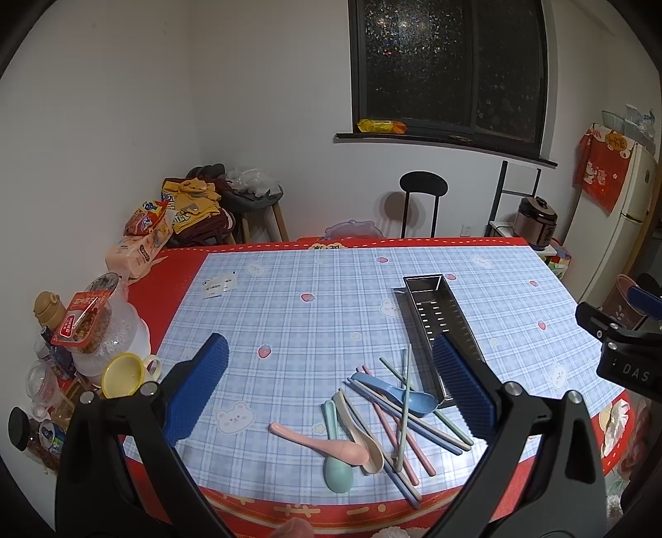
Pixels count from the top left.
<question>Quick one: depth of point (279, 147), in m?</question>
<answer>Its depth is about 1.218 meters.</answer>
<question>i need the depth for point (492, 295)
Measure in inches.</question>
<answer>Roughly 20.8 inches.</answer>
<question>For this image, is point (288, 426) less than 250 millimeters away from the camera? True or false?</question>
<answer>False</answer>
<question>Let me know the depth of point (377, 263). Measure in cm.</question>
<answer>That's 64.1 centimeters.</answer>
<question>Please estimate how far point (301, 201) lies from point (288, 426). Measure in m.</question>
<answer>About 1.227 meters apart.</answer>
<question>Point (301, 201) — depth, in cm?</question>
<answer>Somewhere near 139.4 centimeters.</answer>
